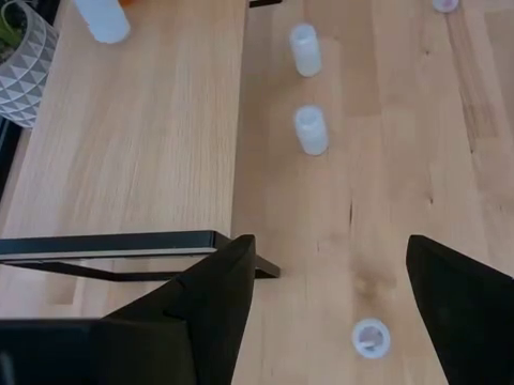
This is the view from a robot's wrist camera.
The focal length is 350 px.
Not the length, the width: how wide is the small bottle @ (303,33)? 0.033 meters
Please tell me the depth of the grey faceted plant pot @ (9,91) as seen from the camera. 0.396 meters
